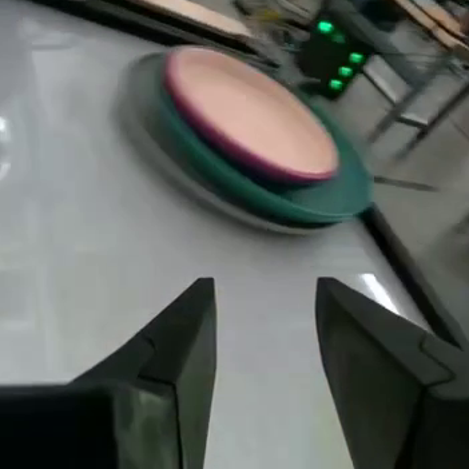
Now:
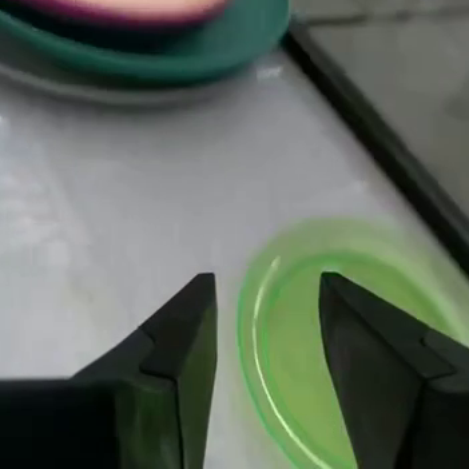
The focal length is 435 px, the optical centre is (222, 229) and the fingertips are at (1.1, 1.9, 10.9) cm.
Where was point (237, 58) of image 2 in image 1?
[335, 218]
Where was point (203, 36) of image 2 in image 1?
[310, 194]
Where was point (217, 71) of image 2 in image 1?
[316, 220]
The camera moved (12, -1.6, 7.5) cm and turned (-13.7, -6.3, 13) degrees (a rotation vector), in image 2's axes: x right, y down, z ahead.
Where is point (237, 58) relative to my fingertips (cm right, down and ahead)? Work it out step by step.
Same point in image 1: (335, 218)
Lens distortion: small
Without the rotation = (335, 218) rotated by (13.7, 6.3, -13) degrees = (376, 76)
Shift in x = 376 - 237 = 139 px
Pixels from centre = 376 - 222 = 154 px
Depth = (focal length × move right - pixels from centre × move ahead) / shift = (435 × 12 - 154 × 7.5) / 139 = (5220 - 1155) / 139 = 4065 / 139 = 29.2 cm
Right of the camera = (x - centre x) × depth / focal length = (237 - 222) × 29.2 / 435 = 1.0 cm
Down from the camera = (y - centre y) × depth / focal length = (58 - 229) × 29.2 / 435 = -11.5 cm
Offset = (right, down, depth) - fingertips = (1.0, -11.5, 29.2) - (1.1, 1.9, 10.9) = (-0.1, -13.4, 18.3) cm
Between the fingers? no
